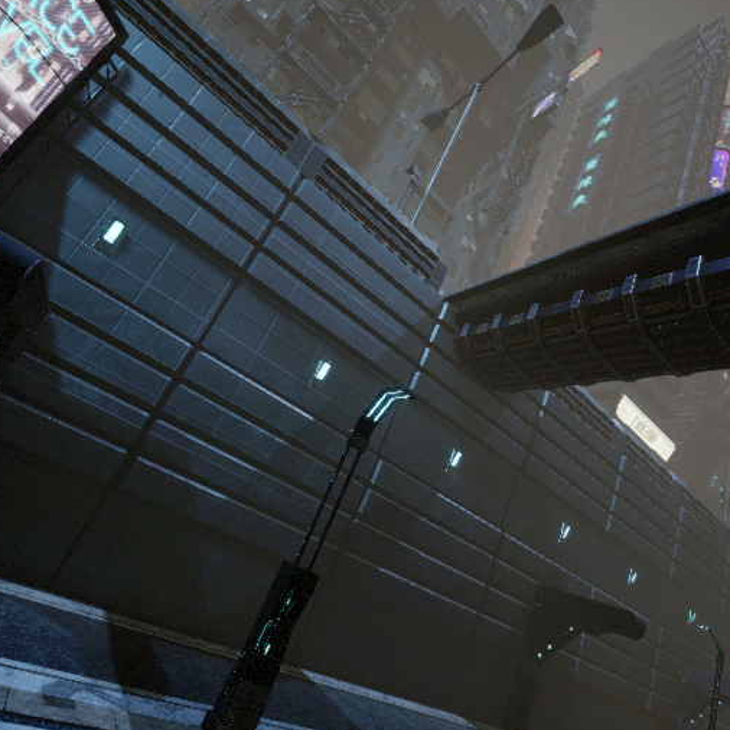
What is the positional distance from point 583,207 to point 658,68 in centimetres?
2704

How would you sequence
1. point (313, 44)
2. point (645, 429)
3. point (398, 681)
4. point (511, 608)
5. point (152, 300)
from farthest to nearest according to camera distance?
1. point (645, 429)
2. point (313, 44)
3. point (511, 608)
4. point (398, 681)
5. point (152, 300)

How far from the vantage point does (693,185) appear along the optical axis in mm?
50619

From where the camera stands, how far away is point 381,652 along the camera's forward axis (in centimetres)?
1301

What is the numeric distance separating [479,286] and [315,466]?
771cm

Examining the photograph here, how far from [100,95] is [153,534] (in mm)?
9965

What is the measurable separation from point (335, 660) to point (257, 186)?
13040 mm

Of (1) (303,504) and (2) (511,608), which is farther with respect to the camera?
(2) (511,608)

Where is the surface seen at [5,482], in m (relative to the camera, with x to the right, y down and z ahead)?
(-7.13, 2.36, 9.13)

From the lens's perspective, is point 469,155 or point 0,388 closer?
point 0,388

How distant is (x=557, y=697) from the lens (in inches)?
657

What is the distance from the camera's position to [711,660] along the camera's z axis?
22.9 metres

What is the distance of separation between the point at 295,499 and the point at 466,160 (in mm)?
40496

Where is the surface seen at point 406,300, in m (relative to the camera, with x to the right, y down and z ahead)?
(1.33, -2.01, 14.97)

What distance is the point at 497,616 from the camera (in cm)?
1537

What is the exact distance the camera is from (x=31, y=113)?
33.4 feet

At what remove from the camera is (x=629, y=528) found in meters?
20.4

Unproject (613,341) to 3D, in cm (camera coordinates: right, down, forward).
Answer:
(631, -57, 1167)

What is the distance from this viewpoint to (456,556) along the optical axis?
14.7 m

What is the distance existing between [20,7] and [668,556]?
3023 cm

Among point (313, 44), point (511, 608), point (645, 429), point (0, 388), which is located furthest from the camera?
point (645, 429)

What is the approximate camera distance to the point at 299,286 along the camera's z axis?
13.0 metres
